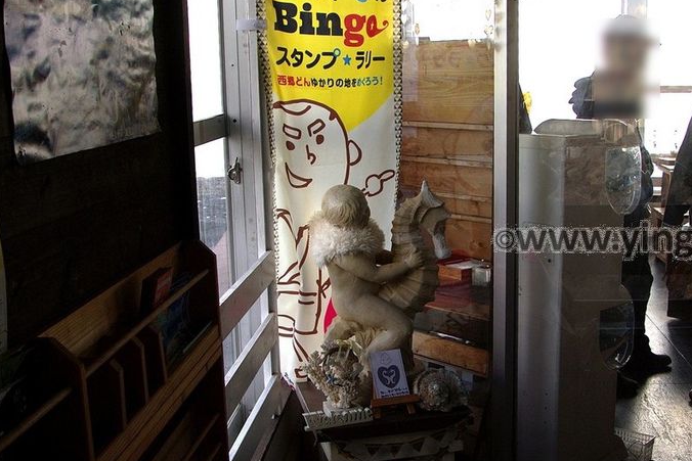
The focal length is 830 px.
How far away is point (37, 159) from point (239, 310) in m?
1.28

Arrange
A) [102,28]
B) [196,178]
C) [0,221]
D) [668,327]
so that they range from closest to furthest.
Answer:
[0,221], [102,28], [196,178], [668,327]

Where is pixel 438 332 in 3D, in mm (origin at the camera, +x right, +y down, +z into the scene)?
(346, 382, 3081)

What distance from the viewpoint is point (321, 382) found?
2.66 meters

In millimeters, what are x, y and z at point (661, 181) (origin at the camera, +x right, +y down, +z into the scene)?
(974, -152, 2501)

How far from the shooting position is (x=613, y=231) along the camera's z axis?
2672 millimetres

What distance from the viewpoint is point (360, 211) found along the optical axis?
2.64m

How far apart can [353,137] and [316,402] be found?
2.96ft

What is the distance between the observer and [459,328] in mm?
3031

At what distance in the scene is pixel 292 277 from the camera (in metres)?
2.91

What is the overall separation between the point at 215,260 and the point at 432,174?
1148 millimetres

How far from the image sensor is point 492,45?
2728mm

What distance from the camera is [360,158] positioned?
2829mm

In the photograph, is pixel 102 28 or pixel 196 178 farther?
pixel 196 178

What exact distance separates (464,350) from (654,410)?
695 millimetres

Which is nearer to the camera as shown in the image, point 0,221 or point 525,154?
point 0,221

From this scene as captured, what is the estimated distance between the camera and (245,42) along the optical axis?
2.79 meters

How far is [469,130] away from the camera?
2858mm

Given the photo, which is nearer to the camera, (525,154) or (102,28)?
(102,28)

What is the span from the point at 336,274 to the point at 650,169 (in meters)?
1.05

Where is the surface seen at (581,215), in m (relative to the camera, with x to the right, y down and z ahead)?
(0.79, -0.05, 2.72)

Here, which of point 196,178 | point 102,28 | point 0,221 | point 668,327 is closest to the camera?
point 0,221

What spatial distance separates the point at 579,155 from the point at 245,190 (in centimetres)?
115
